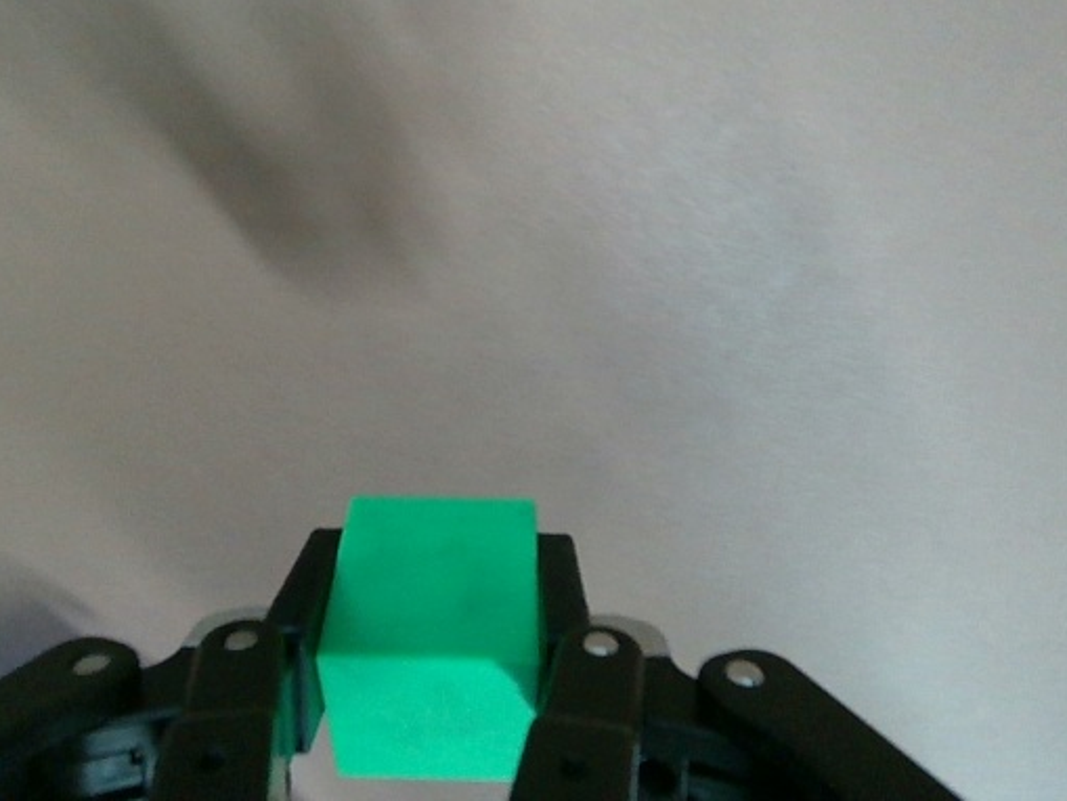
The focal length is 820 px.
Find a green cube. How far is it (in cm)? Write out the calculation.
Pixel: (430, 634)
Opposite edges: (321, 639), (539, 639)
Size in the image = 539 - 321 = 218 px
Physical size: about 3.2 cm
Distance = focal length * physical size / size in the image = 820 * 3.2 / 218 = 12.0 cm
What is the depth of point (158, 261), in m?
0.203
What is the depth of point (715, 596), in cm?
25.6
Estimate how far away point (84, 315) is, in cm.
21.2
